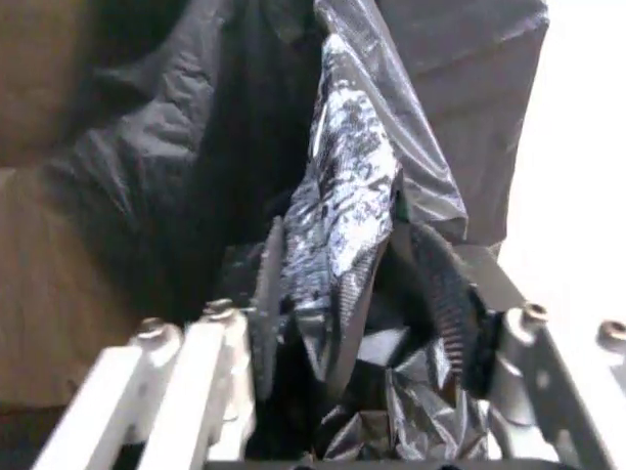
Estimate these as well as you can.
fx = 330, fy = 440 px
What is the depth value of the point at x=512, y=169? about 0.240 meters
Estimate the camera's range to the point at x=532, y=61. about 0.196 meters
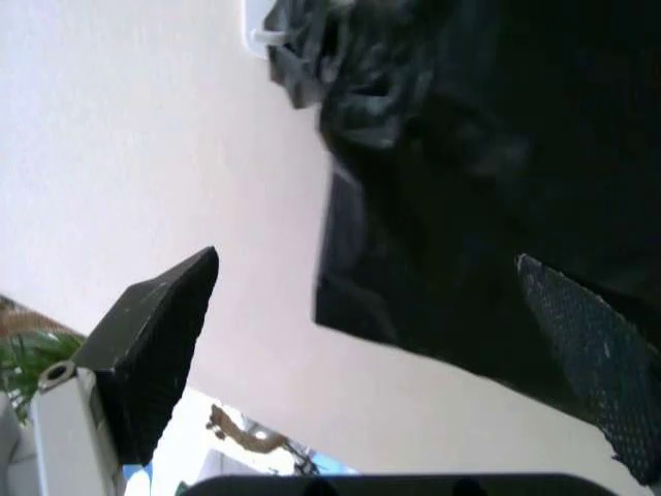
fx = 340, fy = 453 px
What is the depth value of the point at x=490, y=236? about 0.260 meters
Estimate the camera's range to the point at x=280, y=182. about 0.344 meters
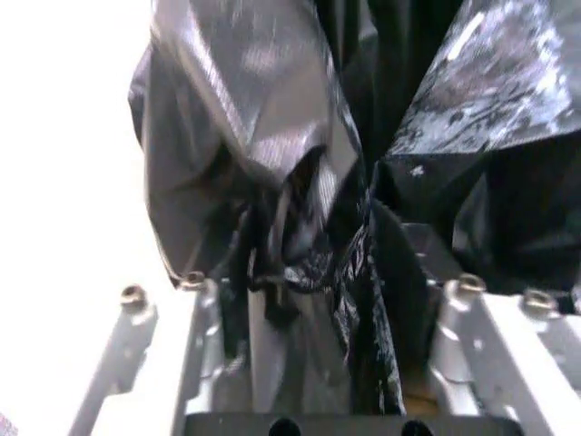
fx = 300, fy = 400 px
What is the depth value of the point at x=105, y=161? about 0.248 meters
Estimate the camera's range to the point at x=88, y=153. about 0.244 meters
